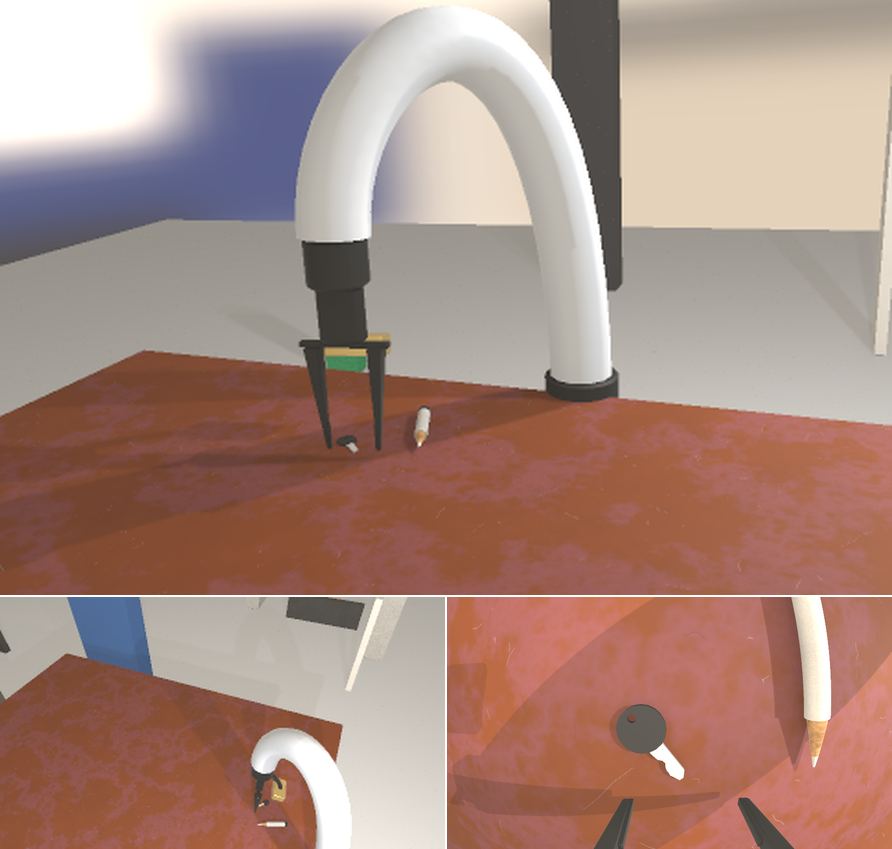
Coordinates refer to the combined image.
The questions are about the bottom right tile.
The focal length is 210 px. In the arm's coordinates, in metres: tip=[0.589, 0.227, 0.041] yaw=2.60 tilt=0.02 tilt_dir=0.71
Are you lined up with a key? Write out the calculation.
Key: pixel (647, 736)
Where the gripper would land: (685, 792)
Error right in the picture ≈ -0.019 m
Error up in the picture ≈ 0.031 m
Picture right, in the arm's axes = (cos(yaw), sin(yaw)) = (cos(2.60), sin(2.60)) = (-0.857, 0.516)
Picture up, in the arm's axes = (-sin(yaw), cos(yaw)) = (-0.516, -0.857)
Move = error right · picture right + error up · picture up = -0.019 · (-0.857, 0.516) + 0.031 · (-0.516, -0.857) = (0.000, -0.036) m
Goal = tip + move = (0.589, 0.227) + (0.000, -0.036) = (0.589, 0.191) m
Distance to move = √(0.000² + (-0.036)²) = 0.036 m
Lined up (within 0.02 m)? 0.036 ≥ 0.02, so no
